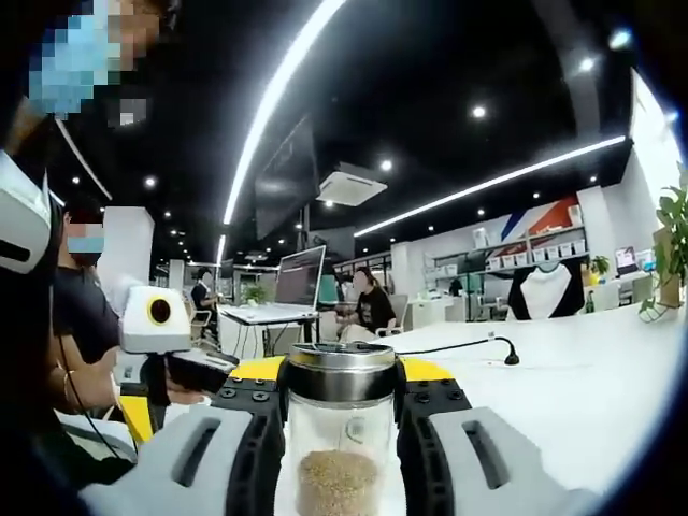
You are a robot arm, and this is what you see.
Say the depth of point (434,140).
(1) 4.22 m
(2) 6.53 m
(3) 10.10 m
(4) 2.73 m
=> 4
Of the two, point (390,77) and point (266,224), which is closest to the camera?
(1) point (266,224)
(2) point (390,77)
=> 1
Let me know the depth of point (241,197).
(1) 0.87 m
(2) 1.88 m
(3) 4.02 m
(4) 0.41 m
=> 3
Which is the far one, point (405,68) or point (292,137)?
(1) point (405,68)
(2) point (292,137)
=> 1
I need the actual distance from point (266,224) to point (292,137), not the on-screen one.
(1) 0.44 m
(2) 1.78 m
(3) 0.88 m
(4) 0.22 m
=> 1
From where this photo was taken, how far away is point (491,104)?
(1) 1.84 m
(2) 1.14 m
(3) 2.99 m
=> 1
